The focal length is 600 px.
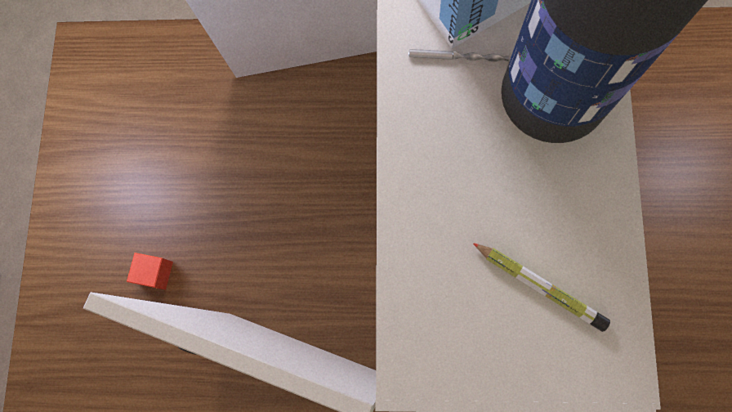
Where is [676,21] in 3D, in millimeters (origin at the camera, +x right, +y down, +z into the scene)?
(160, -95, 310)

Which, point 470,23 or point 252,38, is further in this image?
point 252,38

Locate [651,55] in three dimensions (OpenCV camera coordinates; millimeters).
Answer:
(165, -87, 349)

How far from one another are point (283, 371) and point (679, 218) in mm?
659

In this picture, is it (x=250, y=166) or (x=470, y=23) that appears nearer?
(x=470, y=23)

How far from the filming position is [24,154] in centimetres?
189.5

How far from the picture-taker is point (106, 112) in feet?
3.160

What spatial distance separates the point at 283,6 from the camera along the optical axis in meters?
0.787

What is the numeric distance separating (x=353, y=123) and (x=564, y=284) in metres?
0.531

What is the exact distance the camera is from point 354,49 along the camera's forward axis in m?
0.933

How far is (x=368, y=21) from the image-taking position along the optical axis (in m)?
0.860

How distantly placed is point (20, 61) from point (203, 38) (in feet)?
4.352

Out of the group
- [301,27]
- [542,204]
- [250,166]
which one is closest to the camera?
[542,204]

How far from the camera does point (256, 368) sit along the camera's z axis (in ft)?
1.535

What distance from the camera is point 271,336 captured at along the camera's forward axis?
0.748m

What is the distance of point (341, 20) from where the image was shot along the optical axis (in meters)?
0.844

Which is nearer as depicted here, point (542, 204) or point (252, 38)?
point (542, 204)

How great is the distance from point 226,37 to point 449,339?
1.856 feet

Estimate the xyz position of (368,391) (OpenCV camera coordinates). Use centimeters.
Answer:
(0.2, 16.5, 53.8)

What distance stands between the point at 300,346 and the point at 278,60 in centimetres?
43.5

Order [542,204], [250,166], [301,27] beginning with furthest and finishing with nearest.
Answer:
[250,166] > [301,27] > [542,204]

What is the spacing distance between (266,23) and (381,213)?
44.4 centimetres

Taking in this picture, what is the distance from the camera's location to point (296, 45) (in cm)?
89.1
